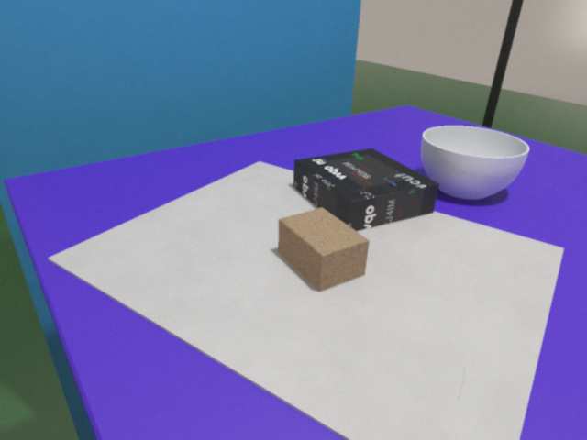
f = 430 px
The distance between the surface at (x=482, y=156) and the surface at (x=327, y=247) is 312 mm.
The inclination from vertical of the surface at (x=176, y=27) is 0 deg.
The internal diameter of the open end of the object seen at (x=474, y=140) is 108 mm.
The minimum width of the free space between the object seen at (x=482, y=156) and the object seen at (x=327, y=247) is 163 mm.
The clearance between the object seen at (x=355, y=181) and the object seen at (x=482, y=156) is 26 mm.
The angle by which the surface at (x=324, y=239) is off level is 0 deg.
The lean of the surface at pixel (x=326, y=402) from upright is 90 deg.
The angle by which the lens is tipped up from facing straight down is 61 deg.
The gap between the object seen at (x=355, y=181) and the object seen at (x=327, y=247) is 28 mm.
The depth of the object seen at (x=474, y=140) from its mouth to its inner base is 56 mm.
